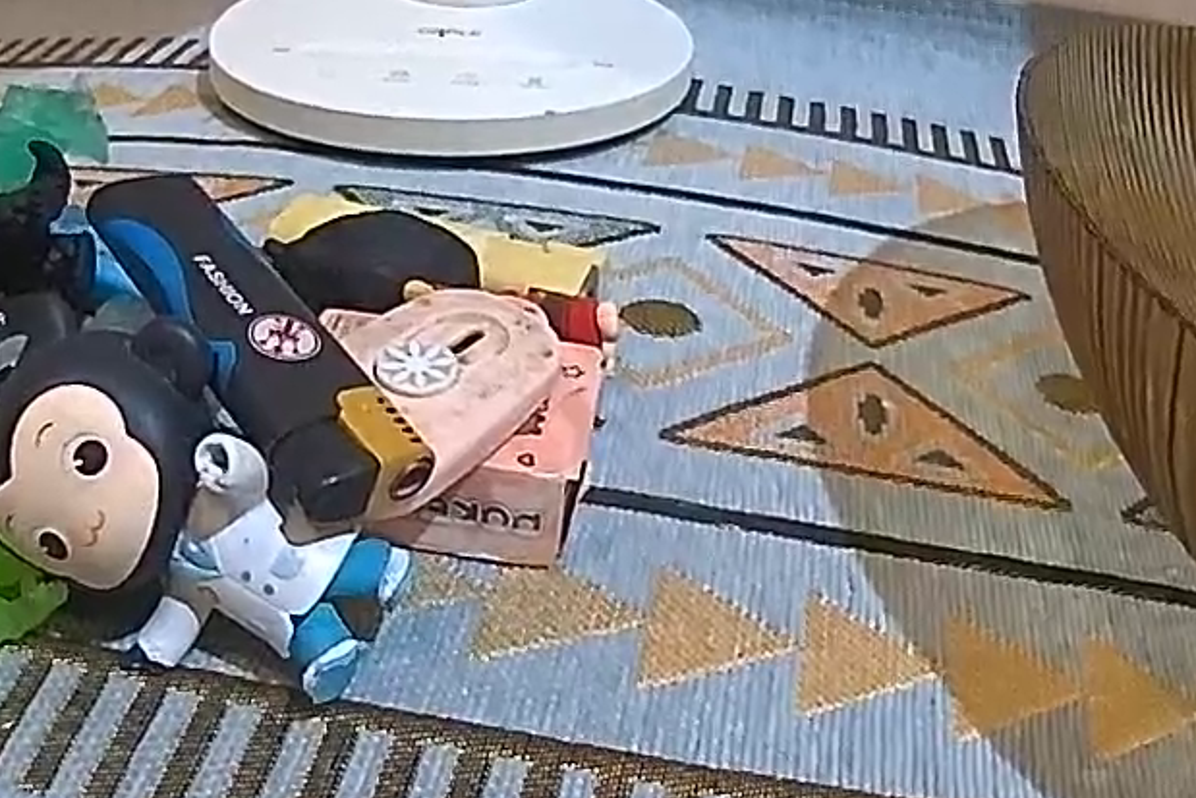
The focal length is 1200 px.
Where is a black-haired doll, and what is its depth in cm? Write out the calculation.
Location: (109, 474)
Opposite edges: (23, 359), (339, 690)
Apparent span = √((339 - 23)² + (690 - 359)²) = 458 px
Physical span ≈ 6.9 cm
Distance = focal length × physical span / apparent span = 1200 × 6.9 / 458 = 18.1 cm
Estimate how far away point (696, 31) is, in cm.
40.2
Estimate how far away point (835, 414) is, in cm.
24.3
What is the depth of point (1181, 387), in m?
0.15
